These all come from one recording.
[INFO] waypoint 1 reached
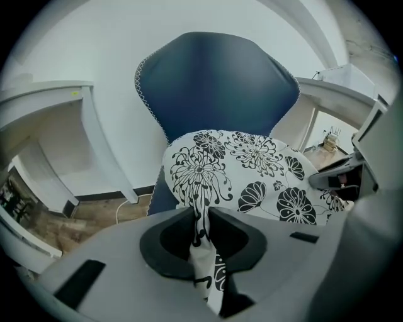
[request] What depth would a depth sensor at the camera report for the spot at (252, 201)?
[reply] about 12.7 cm
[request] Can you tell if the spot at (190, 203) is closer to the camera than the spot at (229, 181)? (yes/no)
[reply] yes
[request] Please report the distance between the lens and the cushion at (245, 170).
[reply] about 15.5 cm
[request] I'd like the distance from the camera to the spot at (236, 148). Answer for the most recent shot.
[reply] about 18.5 cm
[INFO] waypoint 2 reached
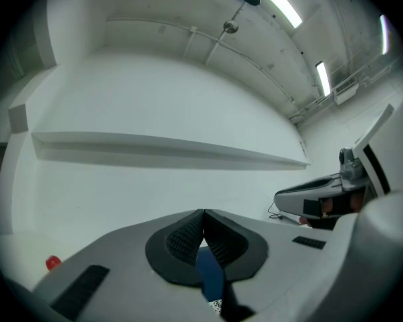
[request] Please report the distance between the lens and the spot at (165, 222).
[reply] about 7.5 cm
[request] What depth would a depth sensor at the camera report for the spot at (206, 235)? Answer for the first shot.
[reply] about 8.7 cm
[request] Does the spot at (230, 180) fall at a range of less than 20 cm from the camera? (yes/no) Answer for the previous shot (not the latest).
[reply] yes
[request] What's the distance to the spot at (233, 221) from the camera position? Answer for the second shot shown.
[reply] about 7.7 cm
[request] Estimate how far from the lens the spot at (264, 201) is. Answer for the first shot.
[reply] about 12.9 cm
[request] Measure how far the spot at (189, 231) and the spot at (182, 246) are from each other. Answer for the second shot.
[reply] about 1.5 cm
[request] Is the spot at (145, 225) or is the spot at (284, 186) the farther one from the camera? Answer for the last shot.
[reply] the spot at (284, 186)
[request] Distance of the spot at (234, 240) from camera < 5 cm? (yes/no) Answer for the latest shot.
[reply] no
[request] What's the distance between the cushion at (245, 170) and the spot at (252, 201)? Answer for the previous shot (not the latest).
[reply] about 5.4 cm
